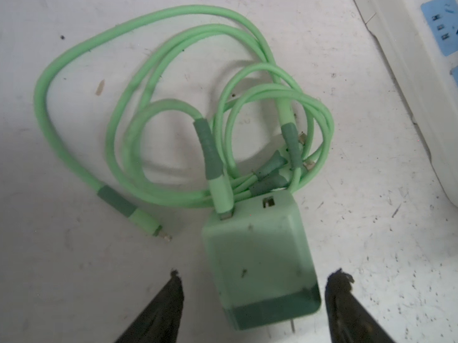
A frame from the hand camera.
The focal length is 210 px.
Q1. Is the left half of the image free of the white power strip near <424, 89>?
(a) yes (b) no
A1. a

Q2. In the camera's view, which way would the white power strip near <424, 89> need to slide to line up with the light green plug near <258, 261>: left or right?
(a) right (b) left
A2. b

